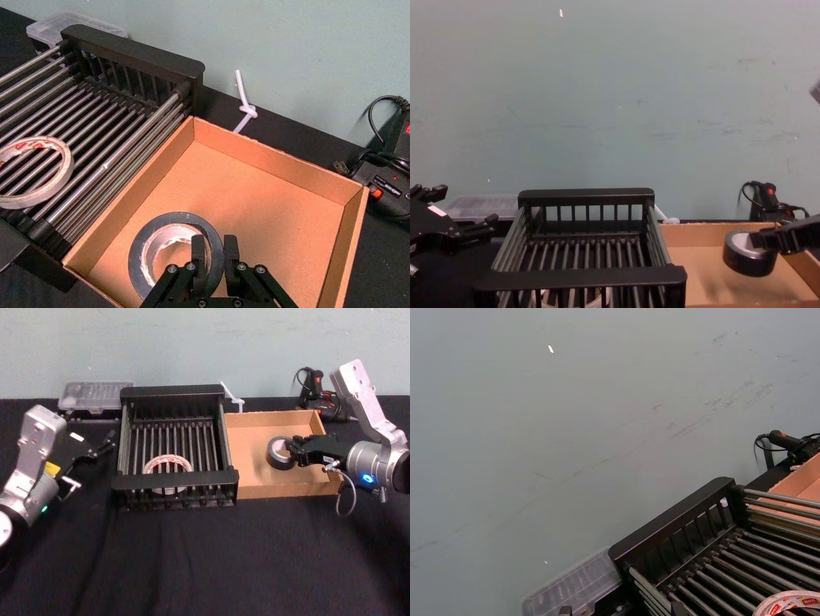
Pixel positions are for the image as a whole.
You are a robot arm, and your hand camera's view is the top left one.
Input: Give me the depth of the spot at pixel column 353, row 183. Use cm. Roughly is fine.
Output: 26 centimeters
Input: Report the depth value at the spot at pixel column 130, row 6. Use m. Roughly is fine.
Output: 0.41 meters
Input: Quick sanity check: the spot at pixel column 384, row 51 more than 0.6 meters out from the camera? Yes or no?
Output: no
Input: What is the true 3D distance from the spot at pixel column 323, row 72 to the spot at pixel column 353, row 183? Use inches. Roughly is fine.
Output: 5 inches
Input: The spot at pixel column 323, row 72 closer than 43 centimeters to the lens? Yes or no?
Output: yes
